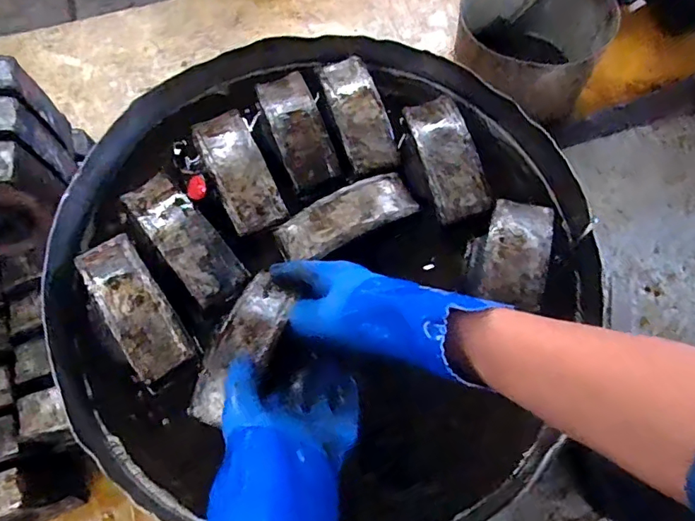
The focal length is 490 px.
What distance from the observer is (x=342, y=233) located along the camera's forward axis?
1.712 feet

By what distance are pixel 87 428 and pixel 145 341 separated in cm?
10.0

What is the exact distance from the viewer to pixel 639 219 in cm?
95.5

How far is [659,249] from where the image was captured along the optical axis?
938 mm

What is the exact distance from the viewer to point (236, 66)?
2.114 feet

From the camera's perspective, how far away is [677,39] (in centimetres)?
112.0

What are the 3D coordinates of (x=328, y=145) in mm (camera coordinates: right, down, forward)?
(-22, -134, 573)

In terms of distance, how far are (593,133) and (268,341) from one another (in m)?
0.812

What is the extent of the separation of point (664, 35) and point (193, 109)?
1.092 meters

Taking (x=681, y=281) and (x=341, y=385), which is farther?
(x=681, y=281)

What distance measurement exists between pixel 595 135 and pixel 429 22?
1.550 ft

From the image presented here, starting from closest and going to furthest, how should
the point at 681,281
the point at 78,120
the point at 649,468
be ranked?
1. the point at 649,468
2. the point at 681,281
3. the point at 78,120

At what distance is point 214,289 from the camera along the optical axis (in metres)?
0.526

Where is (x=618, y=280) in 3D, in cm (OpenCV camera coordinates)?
(50.2, 3.7, 91.2)

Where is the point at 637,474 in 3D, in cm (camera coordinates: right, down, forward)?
(18.1, 13.4, 30.6)

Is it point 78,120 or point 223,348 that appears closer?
point 223,348

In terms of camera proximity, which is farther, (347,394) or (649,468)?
(347,394)

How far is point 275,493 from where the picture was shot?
32.1 cm

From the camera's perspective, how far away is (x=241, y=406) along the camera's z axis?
396mm

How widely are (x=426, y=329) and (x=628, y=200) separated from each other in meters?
0.812

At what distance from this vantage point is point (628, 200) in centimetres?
96.4

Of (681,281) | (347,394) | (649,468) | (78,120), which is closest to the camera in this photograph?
(649,468)

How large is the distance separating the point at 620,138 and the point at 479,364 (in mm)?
819
